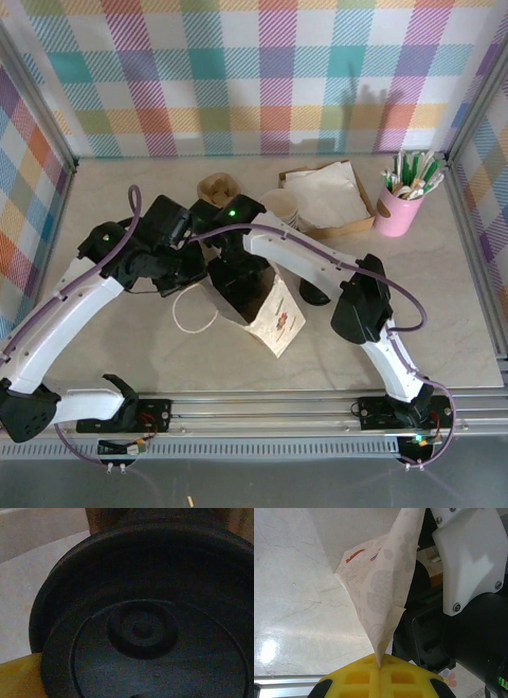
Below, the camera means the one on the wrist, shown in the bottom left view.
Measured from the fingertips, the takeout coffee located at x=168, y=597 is 37mm away.
